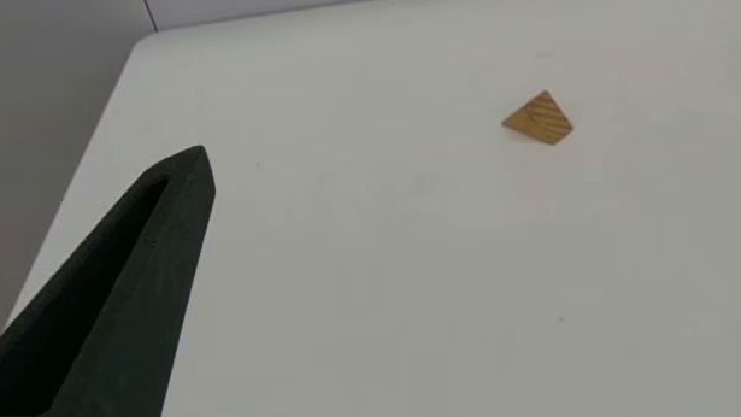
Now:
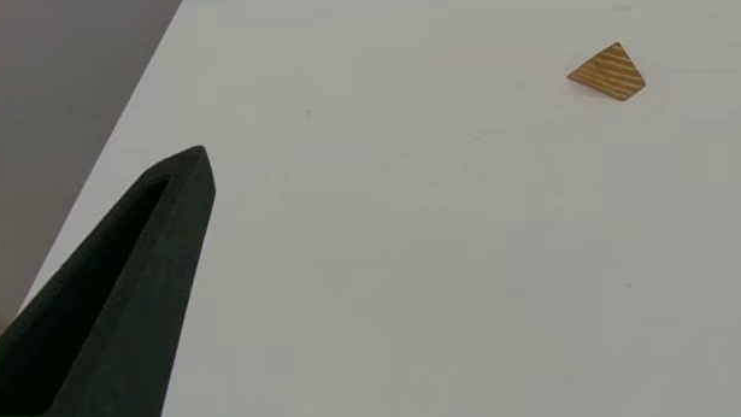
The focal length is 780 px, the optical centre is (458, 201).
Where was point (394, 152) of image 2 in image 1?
[342, 201]
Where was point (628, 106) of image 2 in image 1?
[557, 150]
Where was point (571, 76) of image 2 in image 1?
[505, 123]
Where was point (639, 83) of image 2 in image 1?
[567, 128]
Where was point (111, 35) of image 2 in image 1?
[58, 90]
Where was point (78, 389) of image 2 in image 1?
on the gripper
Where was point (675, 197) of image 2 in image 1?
[601, 234]
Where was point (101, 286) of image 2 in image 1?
on the gripper
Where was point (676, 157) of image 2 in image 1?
[601, 197]
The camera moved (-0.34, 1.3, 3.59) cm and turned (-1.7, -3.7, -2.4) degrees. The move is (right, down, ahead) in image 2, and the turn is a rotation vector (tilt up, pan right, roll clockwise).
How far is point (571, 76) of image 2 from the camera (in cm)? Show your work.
Same point in image 1: (505, 123)
Lens distortion: small
With the camera's turn undone = (505, 123) rotated by (1.7, 3.7, 2.4) degrees = (560, 102)
Parallax in y = 102 - 76 = 26 px
Pixels from centre = 102 - 201 = -99 px
Depth = (focal length * move down - pixels from centre * move ahead) / parallax = (780 * 1.3 - (-99) * 3.59) / 26 = (1014 - (-355.41)) / 26 = 1369.41 / 26 = 52.7 cm
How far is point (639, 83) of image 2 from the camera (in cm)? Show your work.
Same point in image 1: (567, 128)
Lens distortion: small
With the camera's turn undone = (567, 128) rotated by (1.7, 3.7, 2.4) degrees = (623, 109)
Parallax in y = 109 - 83 = 26 px
Pixels from centre = 109 - 201 = -92 px
Depth = (focal length * move down - pixels from centre * move ahead) / parallax = (780 * 1.3 - (-92) * 3.59) / 26 = (1014 - (-330.28)) / 26 = 1344.28 / 26 = 51.7 cm
